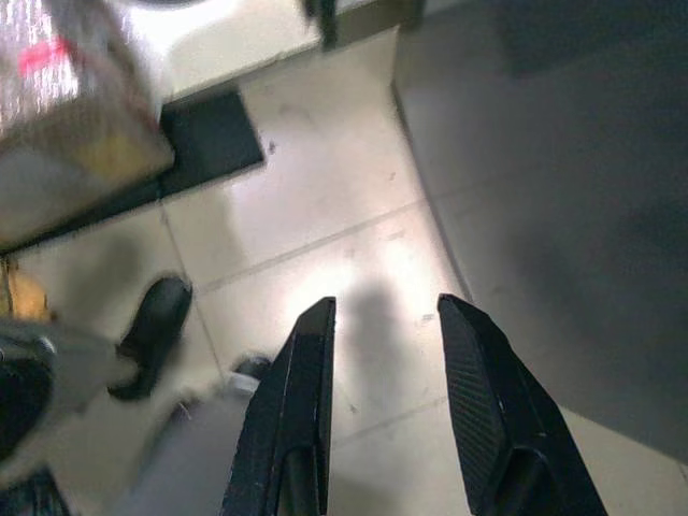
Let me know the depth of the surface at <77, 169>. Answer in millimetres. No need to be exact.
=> 559
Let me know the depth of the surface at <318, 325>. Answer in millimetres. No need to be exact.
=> 96
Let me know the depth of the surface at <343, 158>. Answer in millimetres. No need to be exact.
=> 697
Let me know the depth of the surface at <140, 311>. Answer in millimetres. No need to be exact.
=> 646
